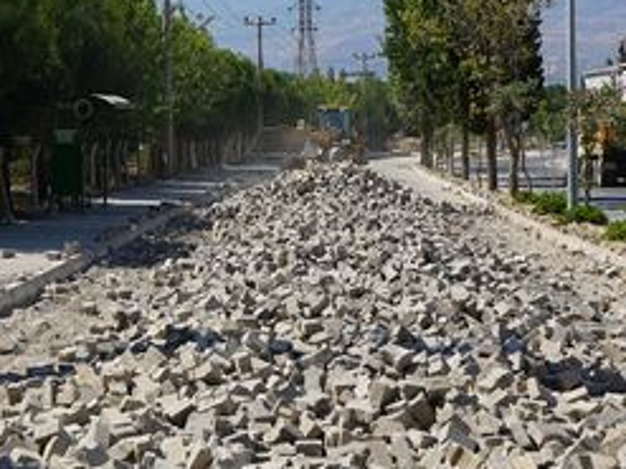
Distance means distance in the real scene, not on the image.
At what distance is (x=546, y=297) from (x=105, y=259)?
8.85 m

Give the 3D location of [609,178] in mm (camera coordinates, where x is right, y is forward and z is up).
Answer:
(10537, 53175, 1999)

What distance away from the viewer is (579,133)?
31695 mm

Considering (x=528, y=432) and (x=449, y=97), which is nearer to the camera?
(x=528, y=432)

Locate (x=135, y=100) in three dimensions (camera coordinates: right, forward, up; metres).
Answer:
(-5.30, 44.09, 4.01)

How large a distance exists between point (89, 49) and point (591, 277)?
2198 cm

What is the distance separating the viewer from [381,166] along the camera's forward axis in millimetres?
78970

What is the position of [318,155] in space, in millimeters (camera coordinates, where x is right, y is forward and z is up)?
(240, 70828, 3754)

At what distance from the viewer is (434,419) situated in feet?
31.2

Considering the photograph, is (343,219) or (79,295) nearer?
(79,295)

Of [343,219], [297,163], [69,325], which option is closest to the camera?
[69,325]

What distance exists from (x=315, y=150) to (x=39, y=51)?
48.0 metres

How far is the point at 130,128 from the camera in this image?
44385mm

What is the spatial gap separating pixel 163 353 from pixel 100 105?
25.9m

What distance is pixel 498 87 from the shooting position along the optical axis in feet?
121

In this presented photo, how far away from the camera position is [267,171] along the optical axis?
7329 centimetres

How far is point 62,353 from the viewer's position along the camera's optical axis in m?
12.6

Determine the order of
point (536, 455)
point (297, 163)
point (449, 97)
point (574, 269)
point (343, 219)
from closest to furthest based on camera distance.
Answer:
point (536, 455) < point (574, 269) < point (343, 219) < point (449, 97) < point (297, 163)

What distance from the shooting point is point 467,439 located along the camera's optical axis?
8.51m

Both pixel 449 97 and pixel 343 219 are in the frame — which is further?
pixel 449 97

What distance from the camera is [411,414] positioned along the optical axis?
9.38m

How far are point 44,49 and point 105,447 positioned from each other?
77.0 feet

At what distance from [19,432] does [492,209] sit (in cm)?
2829
